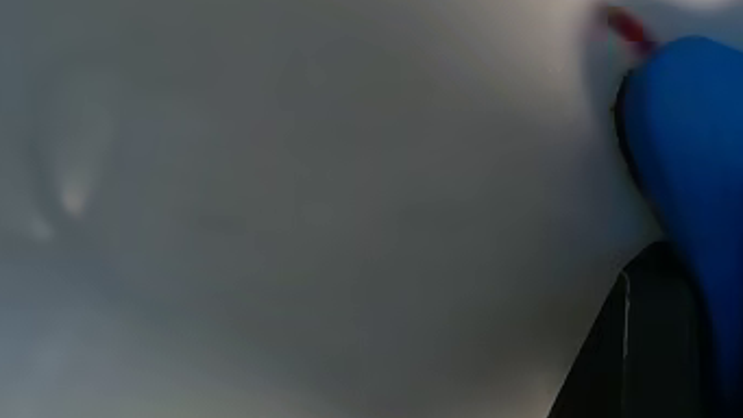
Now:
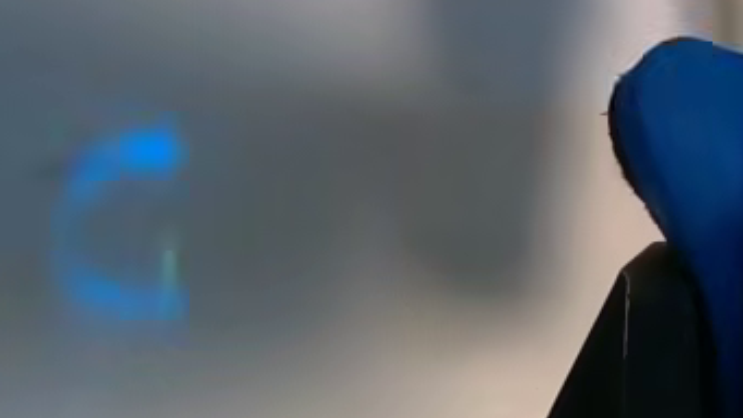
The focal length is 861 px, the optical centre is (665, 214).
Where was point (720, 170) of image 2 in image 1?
moved
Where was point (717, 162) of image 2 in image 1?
moved
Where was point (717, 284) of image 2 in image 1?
on the gripper
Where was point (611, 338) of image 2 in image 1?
on the gripper
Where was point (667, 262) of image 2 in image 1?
on the gripper
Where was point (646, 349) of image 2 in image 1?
on the gripper
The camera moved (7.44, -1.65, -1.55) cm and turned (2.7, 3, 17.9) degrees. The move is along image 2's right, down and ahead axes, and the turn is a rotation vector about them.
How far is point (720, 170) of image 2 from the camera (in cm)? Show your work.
Same point in image 1: it moved, so can't triangulate
Estimated depth ≈ 10.9 cm
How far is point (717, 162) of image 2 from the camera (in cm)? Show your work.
Same point in image 1: it moved, so can't triangulate
Estimated depth ≈ 10.9 cm
